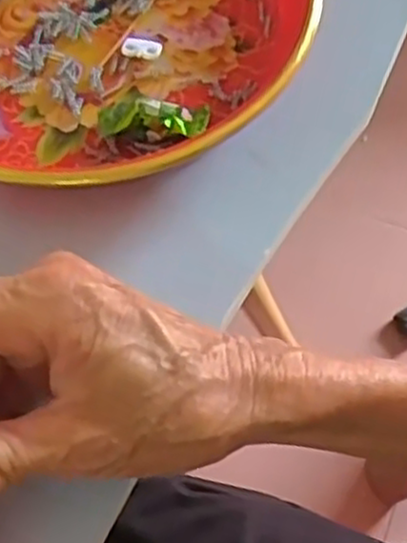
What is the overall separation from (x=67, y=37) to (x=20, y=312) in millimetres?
185

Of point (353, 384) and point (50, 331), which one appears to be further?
point (353, 384)

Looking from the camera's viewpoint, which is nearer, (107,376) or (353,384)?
(107,376)

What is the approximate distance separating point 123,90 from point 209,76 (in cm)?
4.0

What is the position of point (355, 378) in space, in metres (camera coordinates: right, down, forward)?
(0.051, 0.037, 0.255)

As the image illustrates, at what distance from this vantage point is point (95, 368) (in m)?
0.224

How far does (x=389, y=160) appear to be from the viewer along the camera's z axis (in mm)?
1240

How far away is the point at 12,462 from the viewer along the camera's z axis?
0.720ft

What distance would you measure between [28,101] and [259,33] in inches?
4.52

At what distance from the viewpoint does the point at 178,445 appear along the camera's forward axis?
22.9cm

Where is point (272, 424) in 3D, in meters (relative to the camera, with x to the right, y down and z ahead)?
(0.022, 0.050, 0.242)

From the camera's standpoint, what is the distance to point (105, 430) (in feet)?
0.735

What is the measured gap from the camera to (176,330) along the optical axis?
0.790 feet

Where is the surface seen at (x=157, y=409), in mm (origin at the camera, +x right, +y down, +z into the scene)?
(-14, 42, 226)

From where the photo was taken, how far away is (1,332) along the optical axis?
0.727ft

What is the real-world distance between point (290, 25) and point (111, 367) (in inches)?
8.28

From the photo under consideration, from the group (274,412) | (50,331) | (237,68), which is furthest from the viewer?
(237,68)

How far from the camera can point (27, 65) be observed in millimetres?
352

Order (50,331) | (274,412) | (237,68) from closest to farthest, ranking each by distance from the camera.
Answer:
(50,331) < (274,412) < (237,68)

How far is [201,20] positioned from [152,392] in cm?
21.4

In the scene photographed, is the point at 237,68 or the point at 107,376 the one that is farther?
the point at 237,68

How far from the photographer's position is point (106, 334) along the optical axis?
225 mm

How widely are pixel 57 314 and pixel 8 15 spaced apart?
0.209 metres
